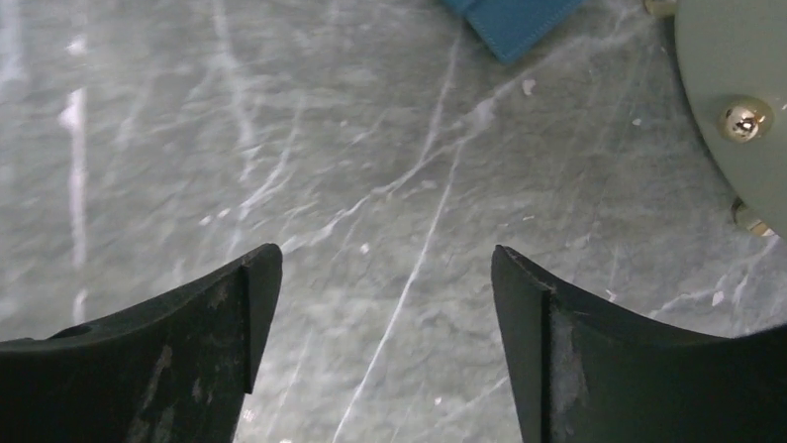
How far to go forward till I'm level with the blue card holder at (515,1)?
(1) 16.6 cm
(2) 8.9 cm
(1) 16.6 cm
How far does the TCP still need to travel forward to reach the level of the shiny metal knob at (744,123)?
(1) 5.9 cm
(2) 13.9 cm
(3) 9.0 cm
(4) 21.5 cm
(3) 9.0 cm
What lateral correction lines the TCP up with the shiny metal knob at (744,123)?
(1) left by 18.1 cm
(2) right by 18.1 cm
(2) right by 18.1 cm
